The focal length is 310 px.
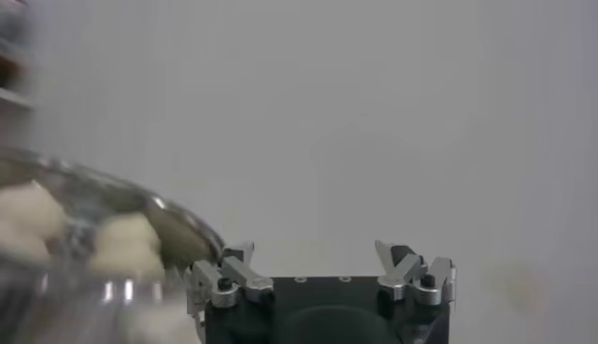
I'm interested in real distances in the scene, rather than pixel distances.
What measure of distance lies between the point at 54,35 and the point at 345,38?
2.862 ft

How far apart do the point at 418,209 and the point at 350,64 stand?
12.80 inches

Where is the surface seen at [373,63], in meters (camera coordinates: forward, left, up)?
(0.632, -0.148, 0.236)

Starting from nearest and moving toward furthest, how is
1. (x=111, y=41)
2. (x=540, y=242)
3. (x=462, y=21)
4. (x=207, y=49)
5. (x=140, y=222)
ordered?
(x=140, y=222), (x=540, y=242), (x=462, y=21), (x=207, y=49), (x=111, y=41)

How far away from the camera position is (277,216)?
0.633 meters

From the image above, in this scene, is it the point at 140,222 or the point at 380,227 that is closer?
the point at 140,222

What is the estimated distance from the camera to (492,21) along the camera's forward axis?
0.587m

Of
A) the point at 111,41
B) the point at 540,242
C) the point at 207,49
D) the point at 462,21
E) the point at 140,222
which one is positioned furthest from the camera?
the point at 111,41

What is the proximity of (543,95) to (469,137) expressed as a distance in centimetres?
14.4

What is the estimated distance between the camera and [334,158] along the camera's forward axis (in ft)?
2.032

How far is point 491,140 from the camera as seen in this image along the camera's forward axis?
551mm

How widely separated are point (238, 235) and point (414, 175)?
14.72 inches

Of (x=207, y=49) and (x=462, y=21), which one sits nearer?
(x=462, y=21)

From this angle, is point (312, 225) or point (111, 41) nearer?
point (312, 225)

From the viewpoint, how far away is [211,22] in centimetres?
75.3

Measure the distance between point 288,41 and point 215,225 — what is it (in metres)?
0.440

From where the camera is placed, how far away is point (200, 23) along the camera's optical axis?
761mm

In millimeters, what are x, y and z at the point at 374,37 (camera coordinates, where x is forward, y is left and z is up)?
(640, -152, 292)

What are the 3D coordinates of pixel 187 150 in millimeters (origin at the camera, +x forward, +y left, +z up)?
(716, 265, 62)

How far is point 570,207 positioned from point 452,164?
7.60 inches

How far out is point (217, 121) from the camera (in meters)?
0.705

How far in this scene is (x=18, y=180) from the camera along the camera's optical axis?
1.189ft

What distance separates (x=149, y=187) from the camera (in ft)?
2.399
